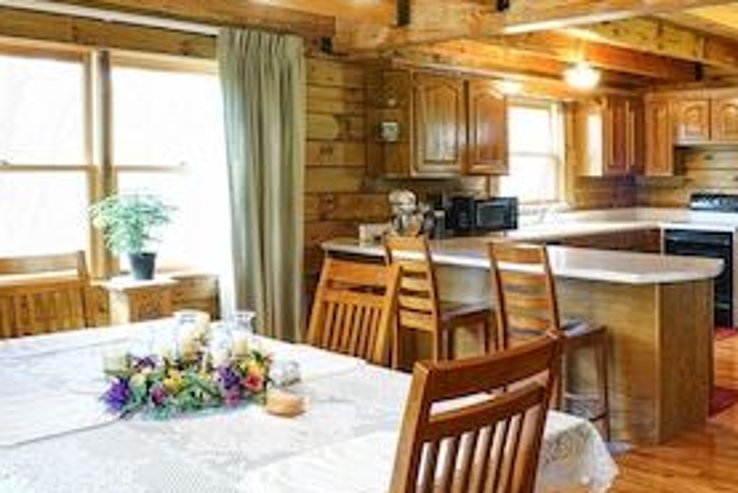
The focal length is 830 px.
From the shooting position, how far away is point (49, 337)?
3364 mm

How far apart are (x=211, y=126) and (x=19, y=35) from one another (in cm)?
102

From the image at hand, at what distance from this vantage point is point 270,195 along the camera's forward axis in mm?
4950

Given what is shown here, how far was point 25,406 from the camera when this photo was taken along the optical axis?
249cm

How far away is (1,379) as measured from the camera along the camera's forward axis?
2802 mm

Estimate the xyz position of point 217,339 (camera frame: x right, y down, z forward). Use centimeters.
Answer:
(-42, 26, 259)

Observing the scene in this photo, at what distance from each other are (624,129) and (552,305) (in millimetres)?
4090

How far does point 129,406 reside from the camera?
7.85 ft

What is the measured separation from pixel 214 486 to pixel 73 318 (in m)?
2.23

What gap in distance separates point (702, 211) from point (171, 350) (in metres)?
5.74

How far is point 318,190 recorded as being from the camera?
533 cm

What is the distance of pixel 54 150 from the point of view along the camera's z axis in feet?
14.9

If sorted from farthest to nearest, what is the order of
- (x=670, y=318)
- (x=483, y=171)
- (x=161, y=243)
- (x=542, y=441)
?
(x=483, y=171), (x=161, y=243), (x=670, y=318), (x=542, y=441)

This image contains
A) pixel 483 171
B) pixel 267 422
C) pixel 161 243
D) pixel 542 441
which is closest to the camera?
pixel 542 441

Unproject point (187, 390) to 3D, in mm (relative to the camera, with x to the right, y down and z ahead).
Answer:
(-452, 371, 2382)

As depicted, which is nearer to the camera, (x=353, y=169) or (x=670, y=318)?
(x=670, y=318)

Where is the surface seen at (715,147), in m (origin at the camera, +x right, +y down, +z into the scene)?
(3.23, -0.92, 7.23)

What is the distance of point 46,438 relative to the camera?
2.21m

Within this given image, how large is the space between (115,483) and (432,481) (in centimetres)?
70

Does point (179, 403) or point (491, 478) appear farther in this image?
point (179, 403)

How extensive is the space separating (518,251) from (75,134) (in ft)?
7.70

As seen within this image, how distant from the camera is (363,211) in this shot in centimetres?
556

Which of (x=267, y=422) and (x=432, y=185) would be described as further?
(x=432, y=185)
